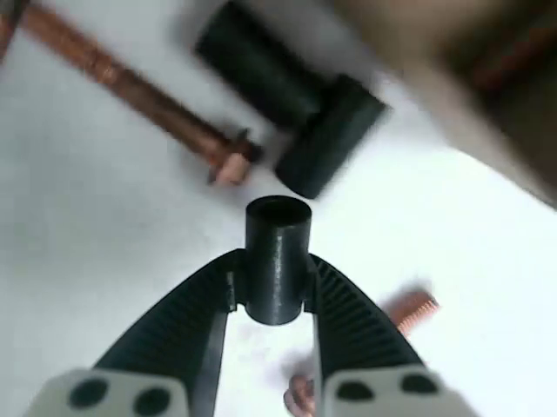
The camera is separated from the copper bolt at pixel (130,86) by 12 cm.
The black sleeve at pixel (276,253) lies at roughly 11 cm from the camera.
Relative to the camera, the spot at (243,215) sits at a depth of 14 cm.
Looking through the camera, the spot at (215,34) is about 11 cm away.
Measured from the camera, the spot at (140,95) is 12 cm away.
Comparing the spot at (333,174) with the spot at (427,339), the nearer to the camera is the spot at (333,174).
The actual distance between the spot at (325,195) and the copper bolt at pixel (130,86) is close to 7 cm.
